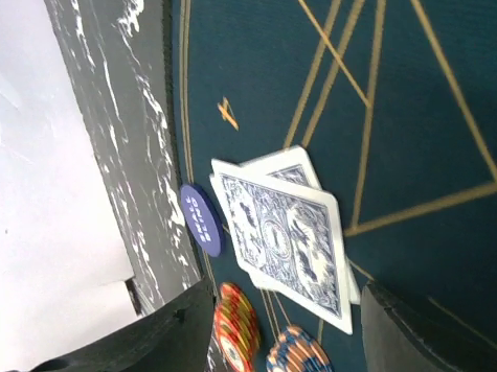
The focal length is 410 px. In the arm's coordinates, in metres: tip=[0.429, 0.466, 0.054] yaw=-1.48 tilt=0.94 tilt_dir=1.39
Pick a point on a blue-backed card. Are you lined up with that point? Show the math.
Blue-backed card: pixel (284, 222)
Where the gripper would land, going straight down: (332, 266)
Offset right in the image ≈ -0.031 m
Offset up in the image ≈ 0.004 m
Image right, in the arm's axes = (cos(yaw), sin(yaw)) = (cos(-1.48), sin(-1.48)) = (0.091, -0.996)
Image up, in the arm's axes = (-sin(yaw), cos(yaw)) = (0.996, 0.091)
Move = offset right · image right + offset up · image up = -0.031 · (0.091, -0.996) + 0.004 · (0.996, 0.091) = (0.001, 0.031) m
Goal = tip + move = (0.429, 0.466) + (0.001, 0.031) = (0.430, 0.497) m
Distance to move = √(0.001² + 0.031²) = 0.031 m
Lined up (within 0.02 m)? 0.031 ≥ 0.02, so no
